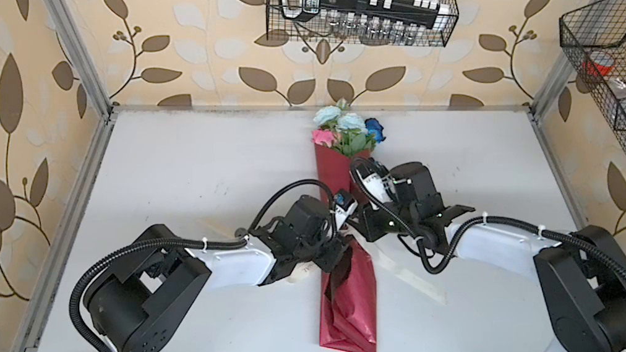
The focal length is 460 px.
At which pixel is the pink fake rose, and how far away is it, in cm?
(323, 137), 109.2 cm
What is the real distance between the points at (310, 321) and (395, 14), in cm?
60.1
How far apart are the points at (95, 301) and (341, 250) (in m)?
0.440
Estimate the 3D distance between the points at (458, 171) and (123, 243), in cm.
78.6
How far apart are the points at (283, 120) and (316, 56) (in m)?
0.184
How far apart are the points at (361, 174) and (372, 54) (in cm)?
41.5
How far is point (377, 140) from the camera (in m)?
1.120
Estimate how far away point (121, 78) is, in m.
1.203
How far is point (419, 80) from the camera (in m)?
1.198
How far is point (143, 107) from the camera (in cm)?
125.8
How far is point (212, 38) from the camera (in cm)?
109.0
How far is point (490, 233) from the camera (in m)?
0.605
